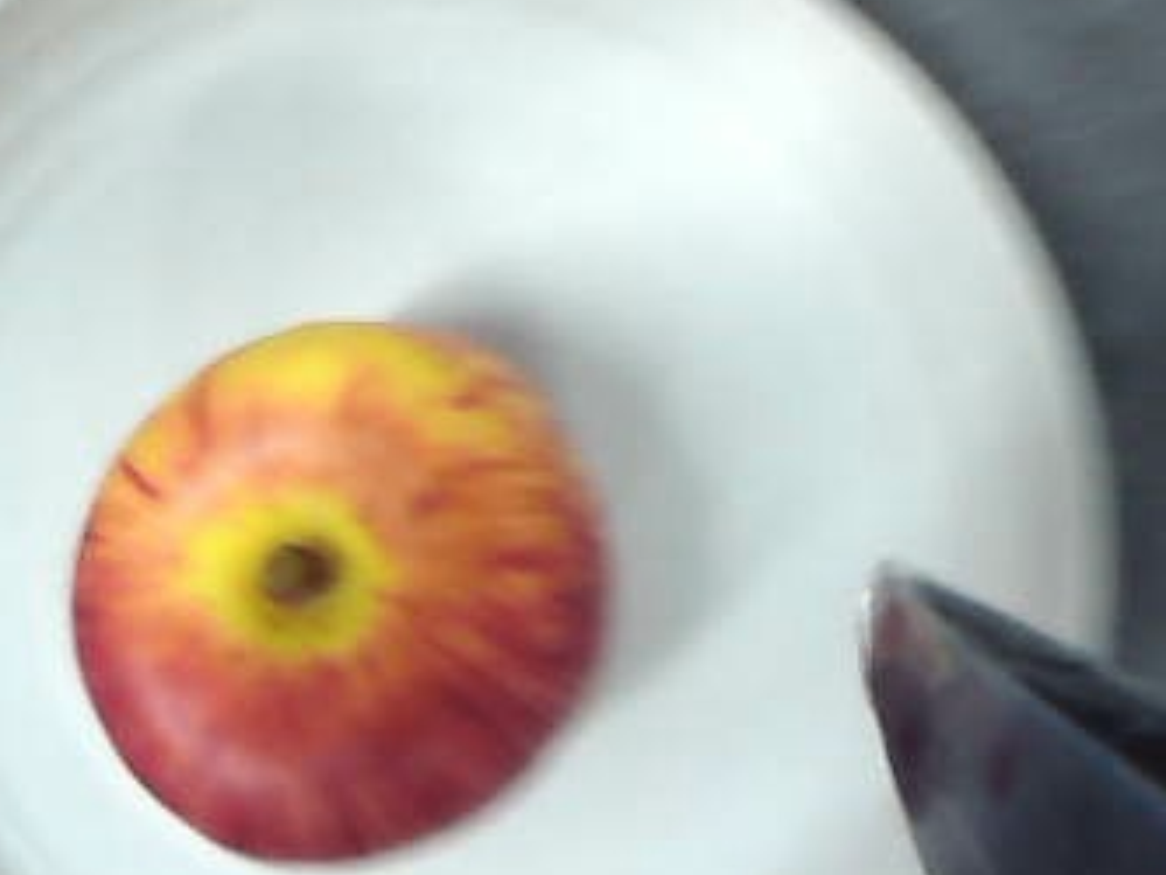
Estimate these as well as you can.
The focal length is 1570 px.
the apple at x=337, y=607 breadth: 6.5 centimetres
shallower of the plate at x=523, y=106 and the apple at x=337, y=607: the apple
